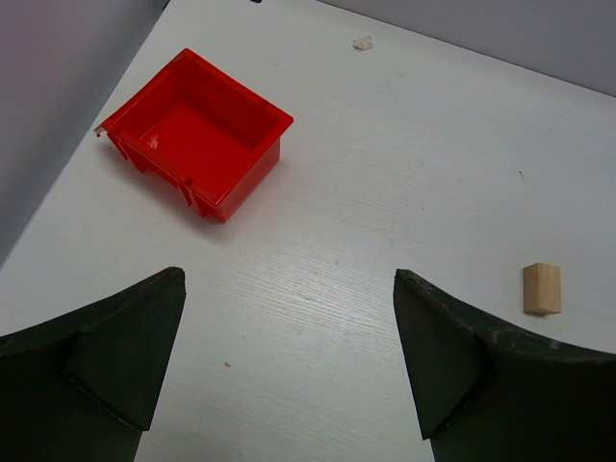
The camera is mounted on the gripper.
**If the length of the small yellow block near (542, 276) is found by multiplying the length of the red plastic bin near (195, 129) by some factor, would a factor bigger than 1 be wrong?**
yes

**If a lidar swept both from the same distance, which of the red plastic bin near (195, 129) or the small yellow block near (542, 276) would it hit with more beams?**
the red plastic bin

